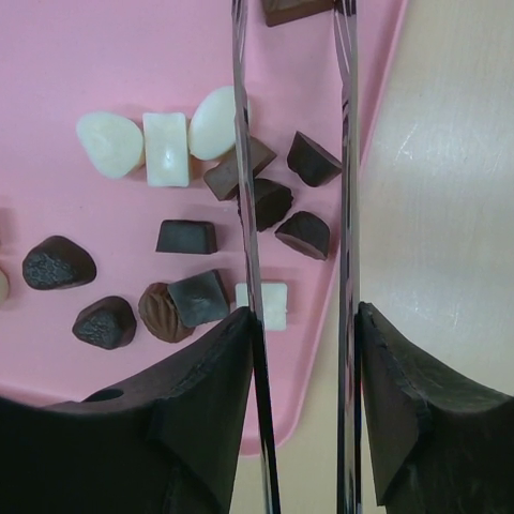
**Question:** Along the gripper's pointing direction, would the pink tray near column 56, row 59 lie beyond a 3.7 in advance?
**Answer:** Yes

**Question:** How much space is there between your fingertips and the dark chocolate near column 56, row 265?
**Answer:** About 6 in.

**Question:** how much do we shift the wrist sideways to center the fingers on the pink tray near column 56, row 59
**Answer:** About 5 in to the left.

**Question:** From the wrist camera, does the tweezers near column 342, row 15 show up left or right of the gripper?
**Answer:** Right.

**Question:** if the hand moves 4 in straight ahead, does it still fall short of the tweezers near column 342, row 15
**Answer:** Yes

